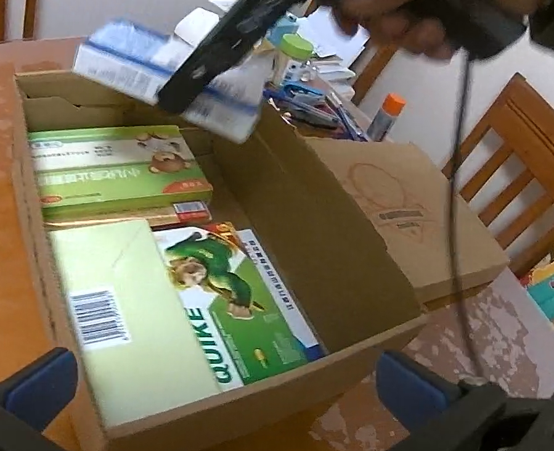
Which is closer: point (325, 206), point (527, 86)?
Point (325, 206) sits closer.
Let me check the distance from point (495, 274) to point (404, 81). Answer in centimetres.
90.4cm or so.
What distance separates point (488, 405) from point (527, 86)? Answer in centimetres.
Looks like 112.1cm.
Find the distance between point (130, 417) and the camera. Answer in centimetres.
20.1cm, roughly.
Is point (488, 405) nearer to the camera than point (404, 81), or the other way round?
That's point (488, 405).
